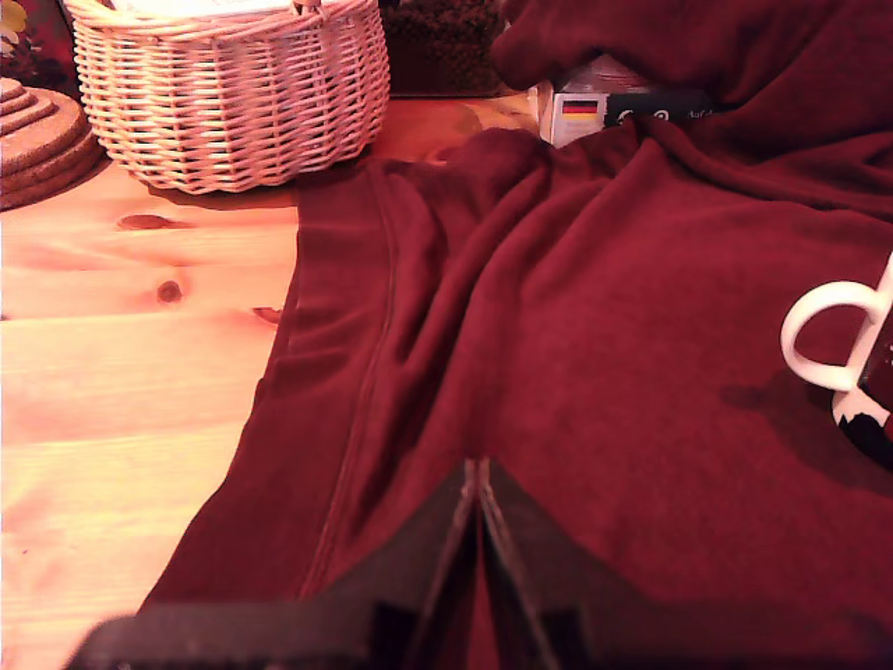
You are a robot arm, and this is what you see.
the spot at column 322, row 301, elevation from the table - 0.0 cm.
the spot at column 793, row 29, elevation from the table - 7.5 cm.
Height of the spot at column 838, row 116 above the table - 2.7 cm.
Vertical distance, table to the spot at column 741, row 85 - 3.7 cm.
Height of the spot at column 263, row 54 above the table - 8.1 cm.
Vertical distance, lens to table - 21.3 cm.
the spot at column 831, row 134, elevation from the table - 1.5 cm.
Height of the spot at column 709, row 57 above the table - 5.4 cm.
